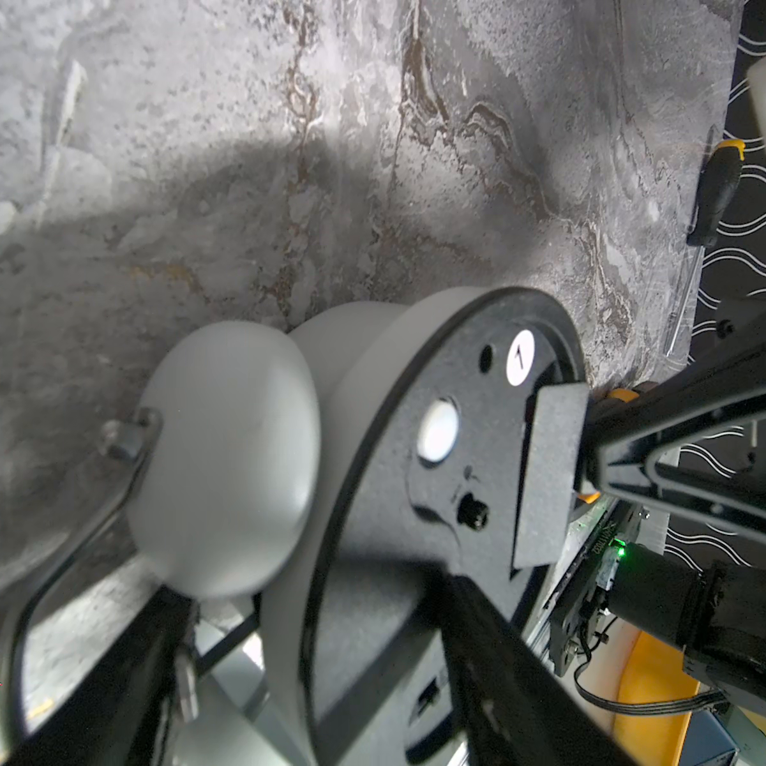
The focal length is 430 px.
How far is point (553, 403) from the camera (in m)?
0.112
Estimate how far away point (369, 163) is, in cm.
12.5
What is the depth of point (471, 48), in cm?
14.5
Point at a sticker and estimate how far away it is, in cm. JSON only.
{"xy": [523, 344], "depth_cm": 9.7}
